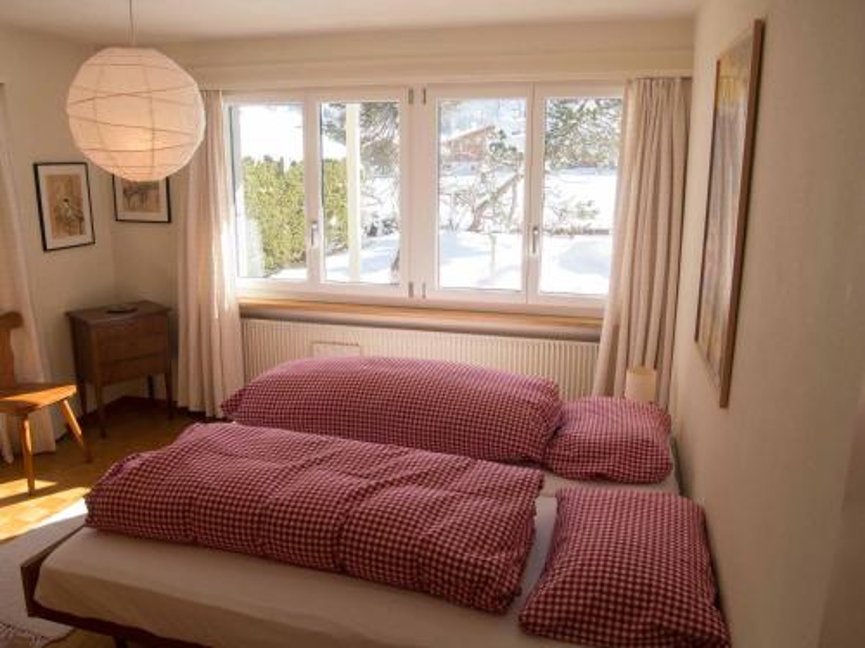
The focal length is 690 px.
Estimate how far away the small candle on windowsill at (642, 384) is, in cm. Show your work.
Edges: (640, 366), (640, 402)
True span ~ 16.2 cm
Apparent span = 402 - 366 = 36 px
Depth = focal length * true span / apparent span = 690 * 16.2 / 36 = 310.5 cm
